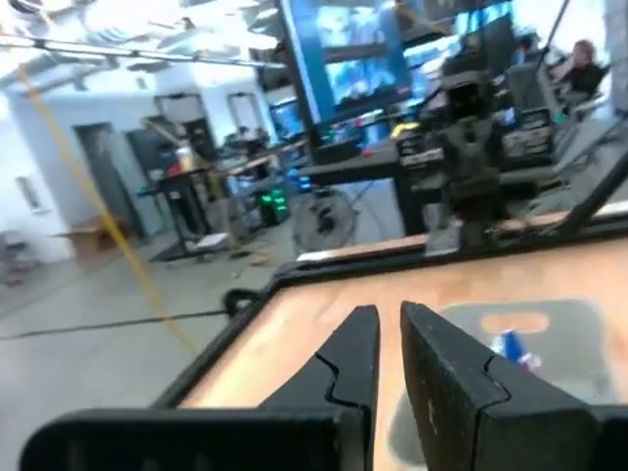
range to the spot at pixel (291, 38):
47 in
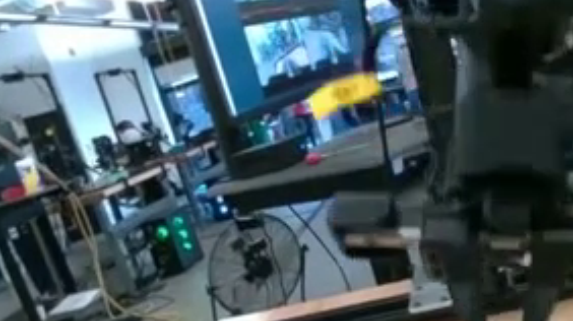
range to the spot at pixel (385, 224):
13 in
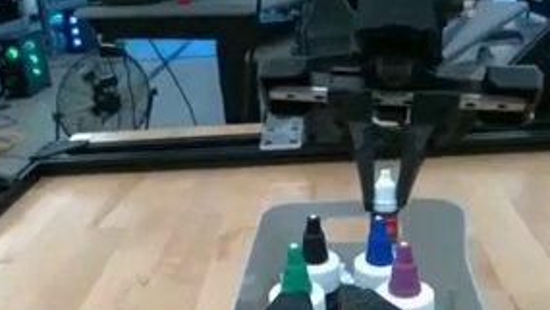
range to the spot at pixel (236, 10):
46 in
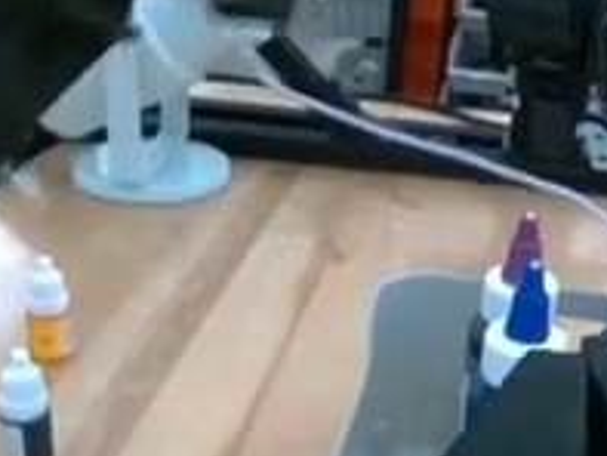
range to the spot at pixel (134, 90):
25 in
